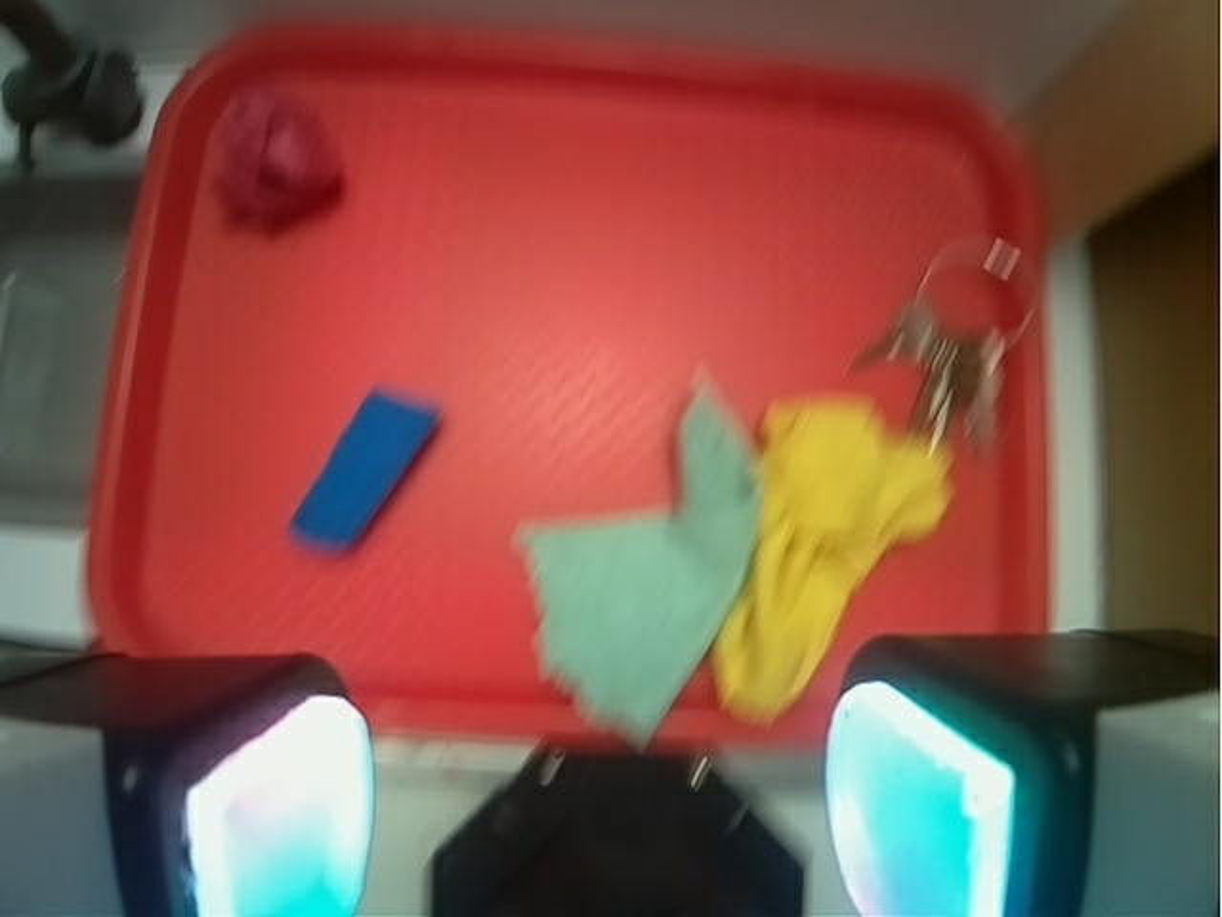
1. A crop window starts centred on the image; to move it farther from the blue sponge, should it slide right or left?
Right
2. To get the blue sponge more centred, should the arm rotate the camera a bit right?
No
